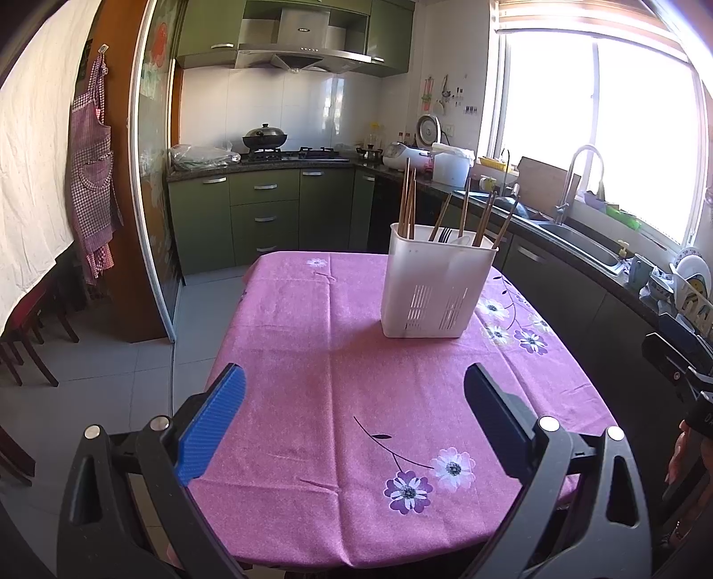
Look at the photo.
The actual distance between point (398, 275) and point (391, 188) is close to one hundred twenty-eight centimetres.
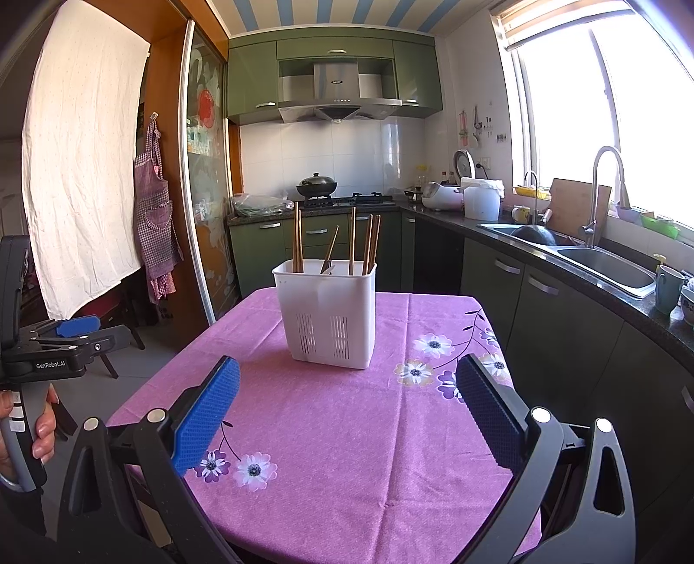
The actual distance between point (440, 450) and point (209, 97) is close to two hundred eight centimetres.
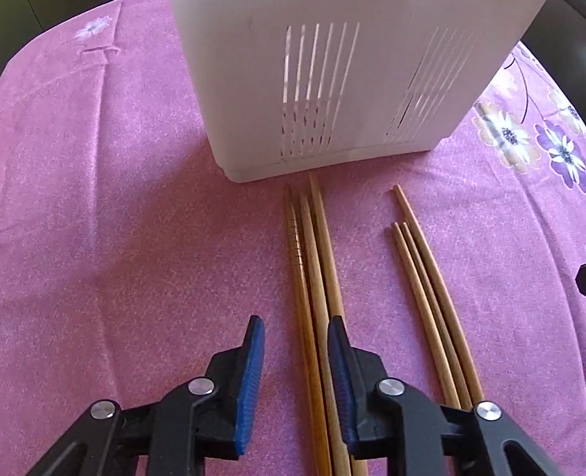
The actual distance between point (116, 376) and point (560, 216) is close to thirty centimetres.
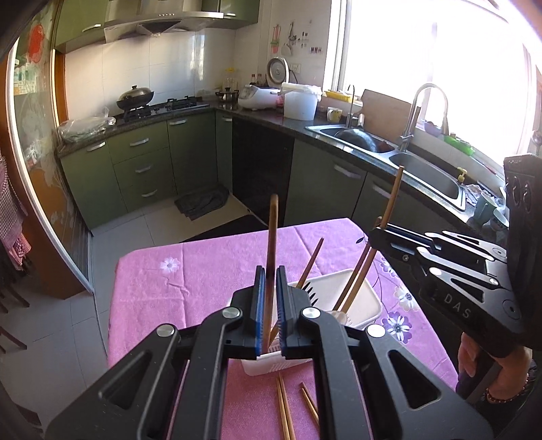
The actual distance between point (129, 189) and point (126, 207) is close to sixteen centimetres.
